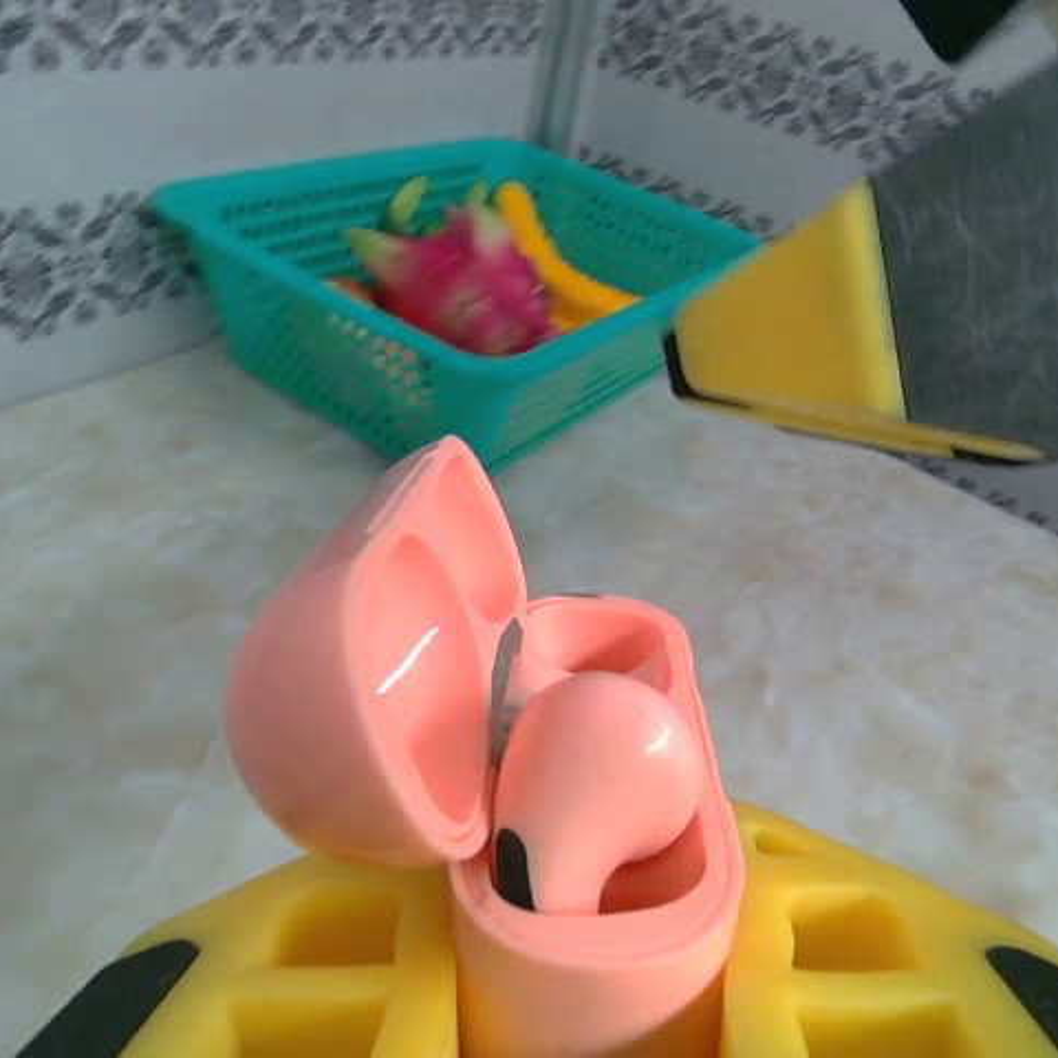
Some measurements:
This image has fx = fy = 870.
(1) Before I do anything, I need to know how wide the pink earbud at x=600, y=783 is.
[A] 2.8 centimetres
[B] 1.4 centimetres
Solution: B
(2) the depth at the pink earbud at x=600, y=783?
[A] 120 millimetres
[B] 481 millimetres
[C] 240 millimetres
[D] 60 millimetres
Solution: D
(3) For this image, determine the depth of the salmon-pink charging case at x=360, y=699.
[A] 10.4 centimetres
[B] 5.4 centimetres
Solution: B
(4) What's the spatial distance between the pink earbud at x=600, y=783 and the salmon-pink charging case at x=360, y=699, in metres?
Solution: 0.017 metres
